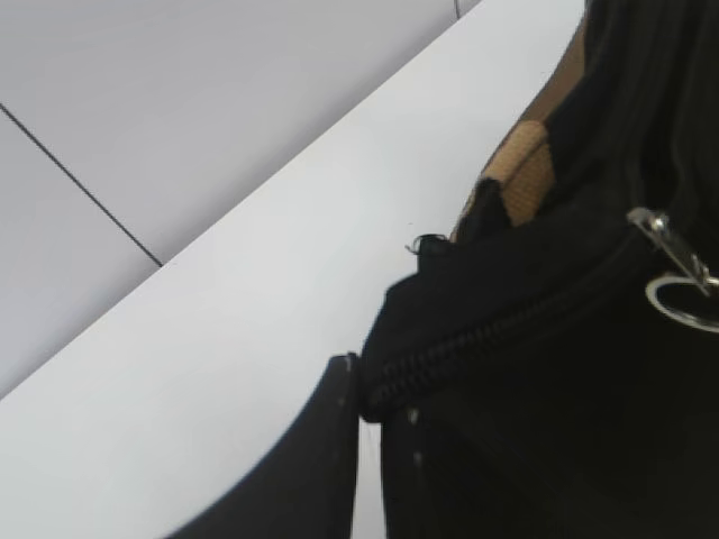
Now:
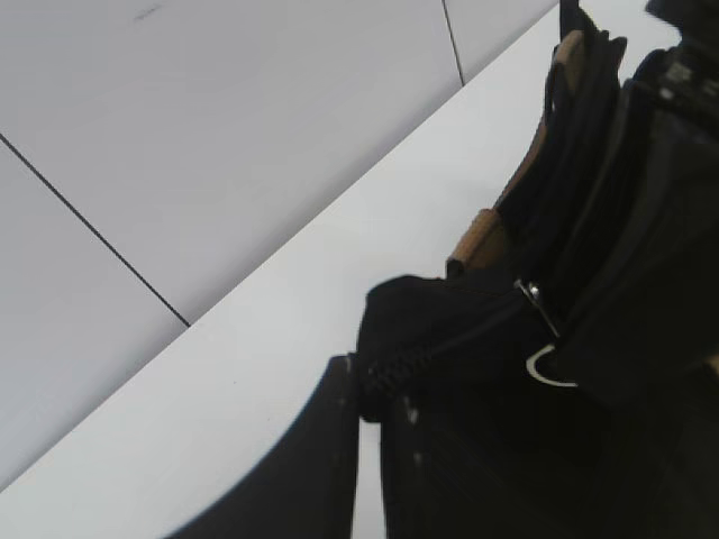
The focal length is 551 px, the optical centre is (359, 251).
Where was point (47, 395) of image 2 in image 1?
out of view
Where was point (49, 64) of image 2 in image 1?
out of view
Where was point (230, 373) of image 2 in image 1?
[208, 316]
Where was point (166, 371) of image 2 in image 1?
[136, 313]
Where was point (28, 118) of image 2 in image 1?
out of view
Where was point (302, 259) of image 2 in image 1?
[286, 198]
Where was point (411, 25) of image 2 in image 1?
out of view
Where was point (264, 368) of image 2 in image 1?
[245, 312]
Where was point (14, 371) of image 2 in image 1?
out of view
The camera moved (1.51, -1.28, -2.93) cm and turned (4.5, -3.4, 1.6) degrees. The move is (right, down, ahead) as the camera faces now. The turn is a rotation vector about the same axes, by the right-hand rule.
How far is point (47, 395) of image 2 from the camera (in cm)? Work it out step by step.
Match in image 1: out of view, so can't triangulate
Estimated depth ≈ 39.1 cm
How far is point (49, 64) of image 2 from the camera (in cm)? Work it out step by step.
Match in image 1: out of view, so can't triangulate
Estimated depth ≈ 31.7 cm
